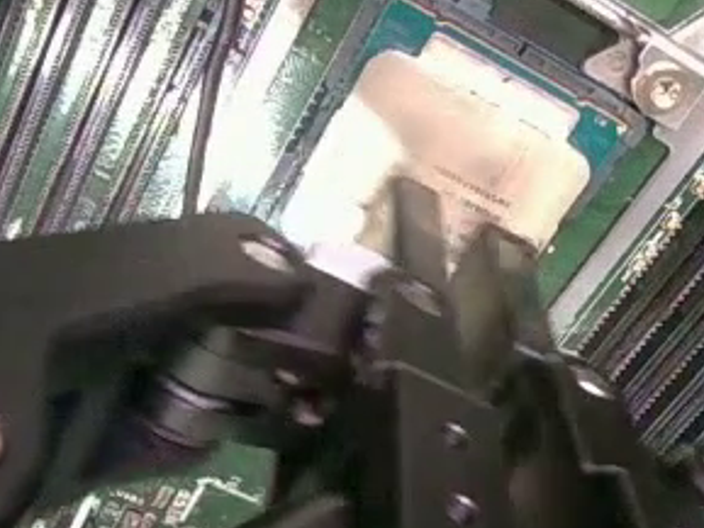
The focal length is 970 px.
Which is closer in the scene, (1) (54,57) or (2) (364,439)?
(2) (364,439)

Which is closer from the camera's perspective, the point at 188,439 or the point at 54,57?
the point at 188,439

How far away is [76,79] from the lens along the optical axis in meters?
0.166

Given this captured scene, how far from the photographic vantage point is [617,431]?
0.113 metres

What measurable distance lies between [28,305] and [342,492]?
3.4 cm

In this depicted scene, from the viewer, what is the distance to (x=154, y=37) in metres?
0.163

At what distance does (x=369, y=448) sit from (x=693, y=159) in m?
0.102

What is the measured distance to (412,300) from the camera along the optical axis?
119 mm

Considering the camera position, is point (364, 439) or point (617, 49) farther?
point (617, 49)

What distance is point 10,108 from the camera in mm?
169

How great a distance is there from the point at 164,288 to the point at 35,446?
2.9 centimetres

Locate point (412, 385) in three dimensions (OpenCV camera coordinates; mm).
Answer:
(6, 13, 98)

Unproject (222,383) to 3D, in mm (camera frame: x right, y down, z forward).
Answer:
(-14, 13, 105)

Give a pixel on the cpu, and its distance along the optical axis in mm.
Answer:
[483,139], 162 mm

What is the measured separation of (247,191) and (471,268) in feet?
0.146

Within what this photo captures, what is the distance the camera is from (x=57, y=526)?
218 millimetres

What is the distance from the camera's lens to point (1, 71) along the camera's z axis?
16.6 cm

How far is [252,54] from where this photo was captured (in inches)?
6.45
